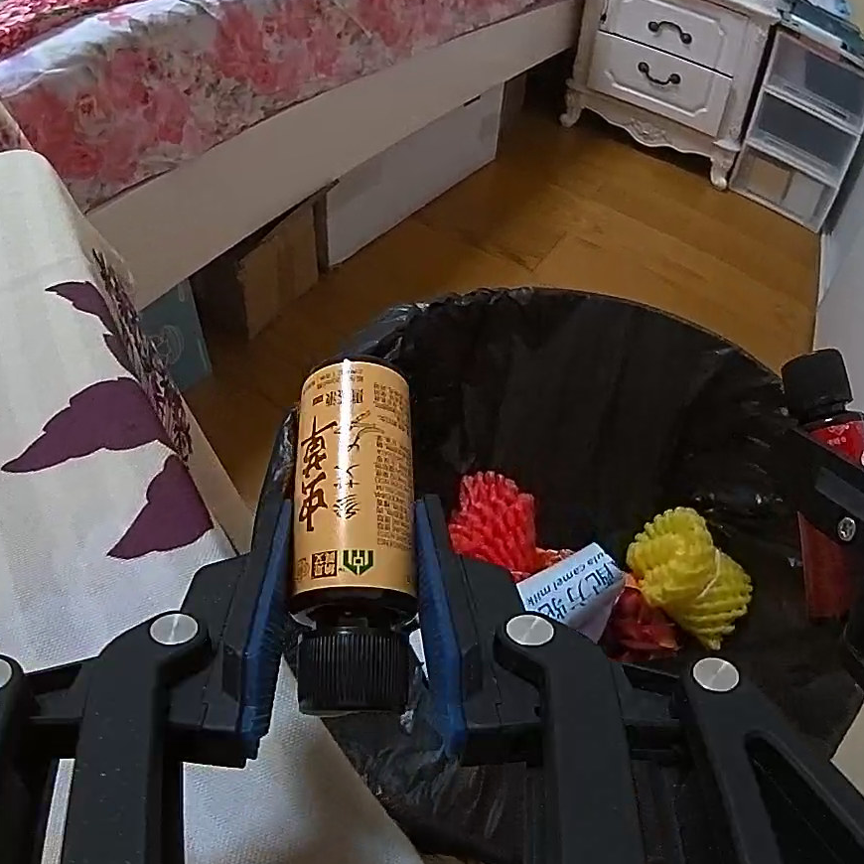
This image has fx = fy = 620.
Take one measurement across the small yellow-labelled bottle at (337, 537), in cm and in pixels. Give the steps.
Actual size ≈ 2.1 cm
Edges: (294, 537), (412, 537)
Size in the image = 412 - 294 = 118 px
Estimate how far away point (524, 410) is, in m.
0.32
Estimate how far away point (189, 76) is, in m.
0.65
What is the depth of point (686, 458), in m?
0.30
